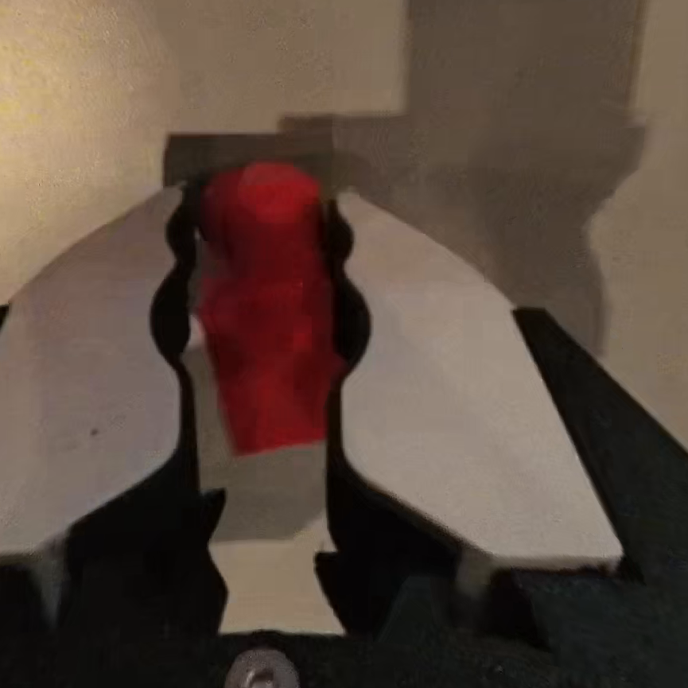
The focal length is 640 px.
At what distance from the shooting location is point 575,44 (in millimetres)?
143

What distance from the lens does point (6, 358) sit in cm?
8.0

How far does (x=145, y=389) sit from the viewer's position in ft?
0.258

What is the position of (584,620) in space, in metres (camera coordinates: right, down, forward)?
(0.020, 0.023, 0.064)

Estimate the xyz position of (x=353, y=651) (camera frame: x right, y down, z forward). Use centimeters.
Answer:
(0.0, 2.3, 5.6)

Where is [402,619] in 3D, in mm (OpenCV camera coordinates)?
(4, 23, 61)

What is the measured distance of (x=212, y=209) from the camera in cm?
12.9

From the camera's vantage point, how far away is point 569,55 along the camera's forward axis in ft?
0.471

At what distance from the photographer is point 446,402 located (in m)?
0.082

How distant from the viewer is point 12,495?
2.60 inches

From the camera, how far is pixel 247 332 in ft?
0.427

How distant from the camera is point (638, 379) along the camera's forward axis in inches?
7.79
